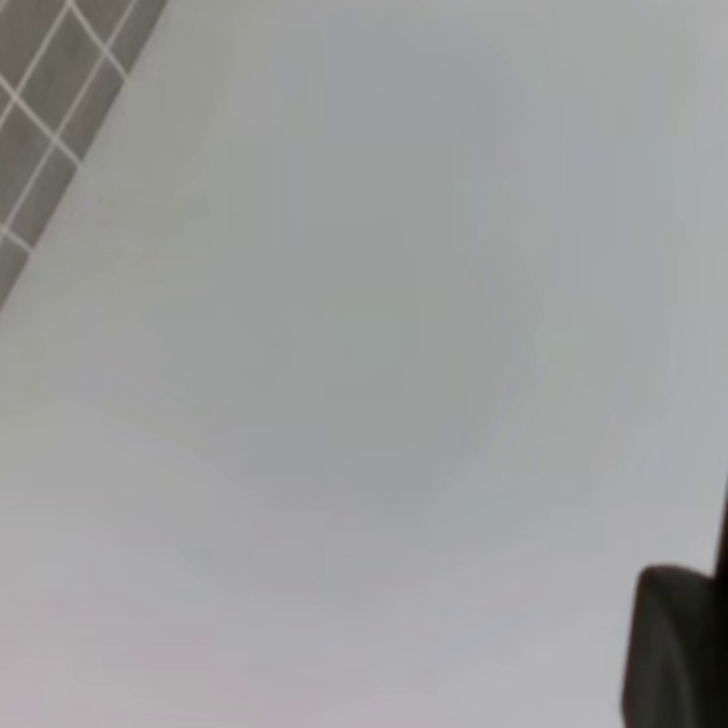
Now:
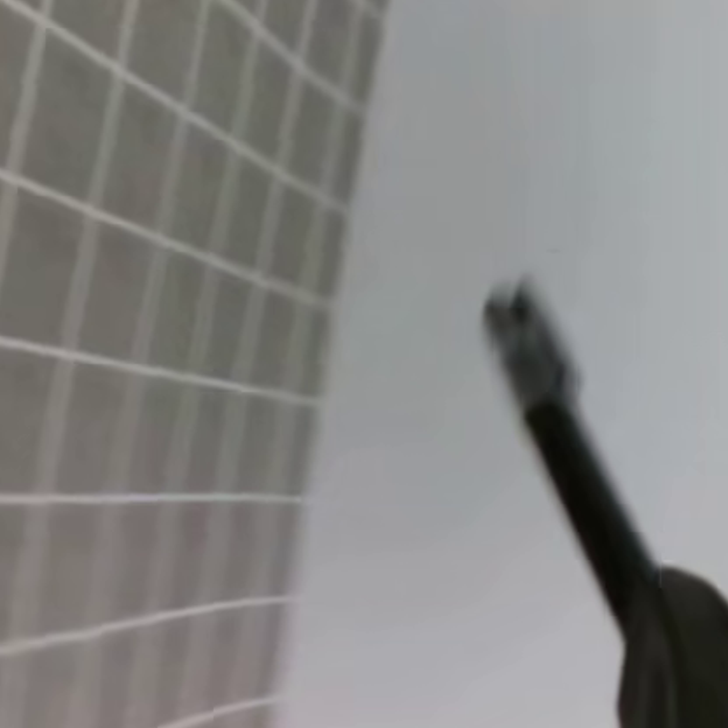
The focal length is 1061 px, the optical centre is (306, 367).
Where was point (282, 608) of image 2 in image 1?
out of view
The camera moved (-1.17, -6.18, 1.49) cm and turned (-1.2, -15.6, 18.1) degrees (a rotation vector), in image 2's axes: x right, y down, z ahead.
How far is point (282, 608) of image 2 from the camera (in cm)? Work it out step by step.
Same point in image 1: out of view, so can't triangulate
Depth by eye ≈ 51.9 cm
